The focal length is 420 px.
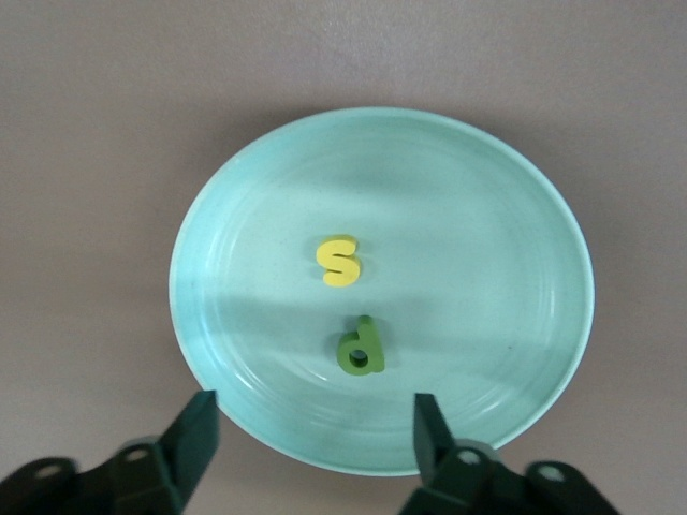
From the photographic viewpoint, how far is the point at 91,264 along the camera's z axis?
9.08 inches

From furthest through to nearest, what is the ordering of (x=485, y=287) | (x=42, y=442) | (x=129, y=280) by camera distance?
(x=42, y=442)
(x=129, y=280)
(x=485, y=287)

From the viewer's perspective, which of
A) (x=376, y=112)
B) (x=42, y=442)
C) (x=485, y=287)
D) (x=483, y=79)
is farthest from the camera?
(x=42, y=442)

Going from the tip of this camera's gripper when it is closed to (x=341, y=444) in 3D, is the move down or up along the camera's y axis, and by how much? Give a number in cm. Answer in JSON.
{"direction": "down", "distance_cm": 5.0}

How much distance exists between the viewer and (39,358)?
0.262 metres

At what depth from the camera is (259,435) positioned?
23.5 cm

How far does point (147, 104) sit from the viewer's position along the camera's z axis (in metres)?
0.193

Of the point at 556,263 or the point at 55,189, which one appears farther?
the point at 55,189

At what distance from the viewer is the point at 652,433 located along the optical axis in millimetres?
238

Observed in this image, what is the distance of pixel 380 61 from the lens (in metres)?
0.177

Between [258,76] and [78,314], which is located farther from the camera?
[78,314]

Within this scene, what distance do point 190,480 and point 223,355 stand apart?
104 millimetres

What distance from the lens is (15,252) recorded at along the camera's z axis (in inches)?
9.14

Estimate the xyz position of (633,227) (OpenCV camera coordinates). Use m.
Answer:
(0.135, -0.015, 0.194)

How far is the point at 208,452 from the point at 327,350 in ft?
0.326

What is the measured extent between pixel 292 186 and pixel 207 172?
1.74 inches

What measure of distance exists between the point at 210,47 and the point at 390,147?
90mm

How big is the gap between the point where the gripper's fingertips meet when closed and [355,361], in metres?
0.067

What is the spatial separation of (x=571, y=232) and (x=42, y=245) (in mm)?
269

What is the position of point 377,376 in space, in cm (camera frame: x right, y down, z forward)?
(1.8, 6.7, 23.7)

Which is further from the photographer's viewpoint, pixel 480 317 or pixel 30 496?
pixel 480 317

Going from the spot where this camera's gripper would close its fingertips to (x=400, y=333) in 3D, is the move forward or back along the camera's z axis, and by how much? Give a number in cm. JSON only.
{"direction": "forward", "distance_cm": 6.1}

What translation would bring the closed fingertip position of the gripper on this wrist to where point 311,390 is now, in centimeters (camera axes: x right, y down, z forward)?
(-0.9, 1.7, 7.9)

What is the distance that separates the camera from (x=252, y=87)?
0.610 ft

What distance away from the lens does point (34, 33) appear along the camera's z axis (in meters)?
0.186

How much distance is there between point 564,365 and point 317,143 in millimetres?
156

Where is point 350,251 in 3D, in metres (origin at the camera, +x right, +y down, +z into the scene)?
(0.002, -0.004, 0.205)
